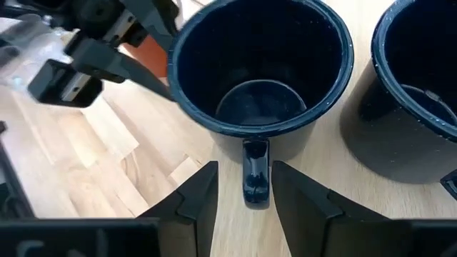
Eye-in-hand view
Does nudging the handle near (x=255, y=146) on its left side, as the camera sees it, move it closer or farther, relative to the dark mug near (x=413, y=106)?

closer

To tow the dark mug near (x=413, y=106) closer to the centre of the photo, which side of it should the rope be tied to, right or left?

left

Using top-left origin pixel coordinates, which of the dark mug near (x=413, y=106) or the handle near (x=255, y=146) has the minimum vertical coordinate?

the dark mug

